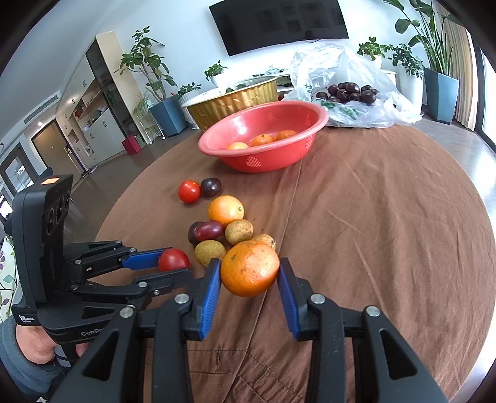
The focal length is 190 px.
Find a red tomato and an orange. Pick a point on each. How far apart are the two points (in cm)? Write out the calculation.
Red tomato: pixel (188, 192), depth: about 24.4 cm
Orange: pixel (250, 266), depth: about 10.4 cm
Difference in the image plane: about 10.1 cm
Depth difference = 24.4 - 10.4 = 14.0 cm
Total distance = sqrt(difference in the image plane^2 + depth difference^2) = sqrt(10.1^2 + 14.0^2) = 17.3 cm
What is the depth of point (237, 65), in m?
1.70
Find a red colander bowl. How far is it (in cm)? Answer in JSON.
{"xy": [305, 118], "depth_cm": 27.6}
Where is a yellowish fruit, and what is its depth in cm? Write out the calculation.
Location: (240, 230)
Edge pixels: (225, 236), (253, 226)
Span in pixels = sqrt((253 - 225)^2 + (236 - 226)^2) = 30 px
Real span: about 2.7 cm
Depth = focal length * real span / span in pixels = 190 * 2.7 / 30 = 17.1 cm
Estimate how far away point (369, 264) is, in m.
0.13
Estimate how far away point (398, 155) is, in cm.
20.8
